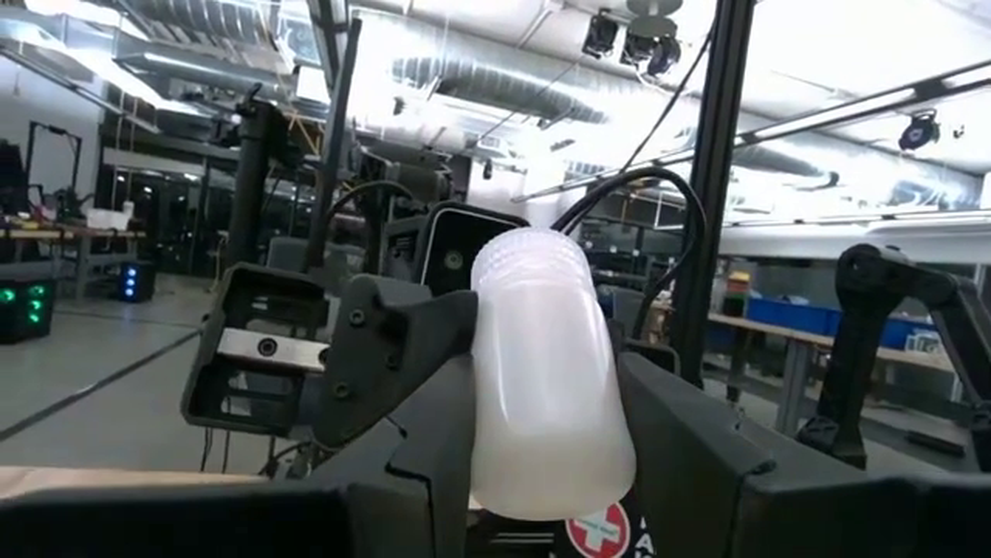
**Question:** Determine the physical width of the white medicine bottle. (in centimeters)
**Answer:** approximately 2.7 cm

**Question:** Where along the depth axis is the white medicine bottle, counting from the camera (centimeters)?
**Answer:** approximately 9.4 cm

